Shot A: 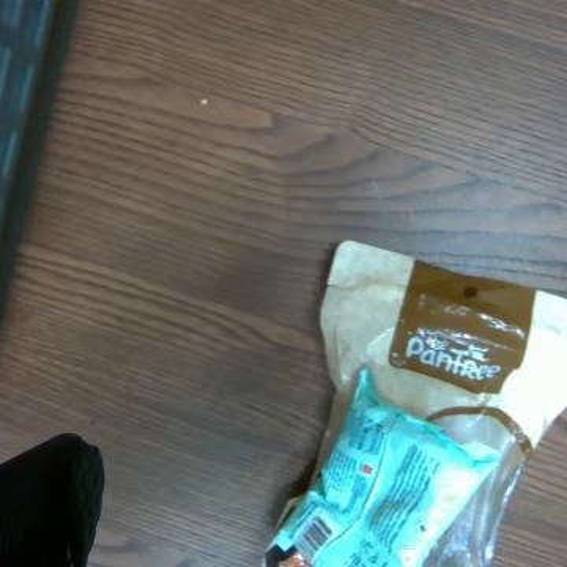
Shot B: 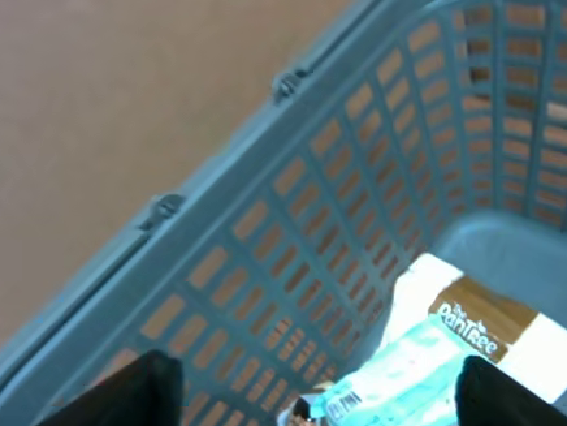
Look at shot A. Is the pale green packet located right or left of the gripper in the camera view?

Right

